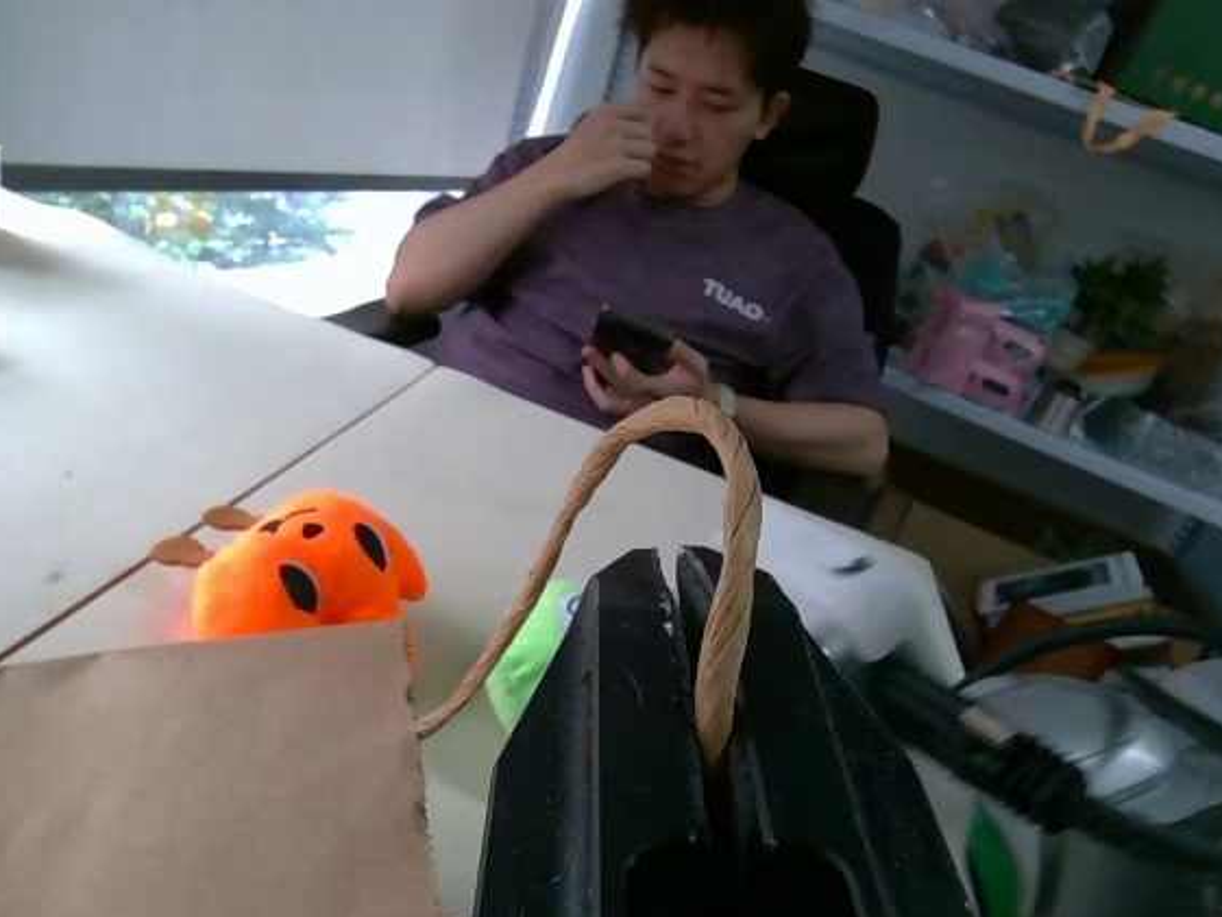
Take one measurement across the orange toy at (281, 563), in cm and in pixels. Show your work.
Real size: about 8.3 cm
Endpoints: (198, 572), (415, 549)
Size in pixels = sqrt((415 - 198)^2 + (572 - 549)^2) = 218 px
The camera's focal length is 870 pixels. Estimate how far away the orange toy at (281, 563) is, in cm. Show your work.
Depth = focal length * real size / size in pixels = 870 * 8.3 / 218 = 33.1 cm
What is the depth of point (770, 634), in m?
0.074
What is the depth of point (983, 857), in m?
0.213
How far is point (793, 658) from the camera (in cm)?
7.1
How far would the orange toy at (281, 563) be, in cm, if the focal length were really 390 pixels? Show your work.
Depth = focal length * real size / size in pixels = 390 * 8.3 / 218 = 14.8 cm
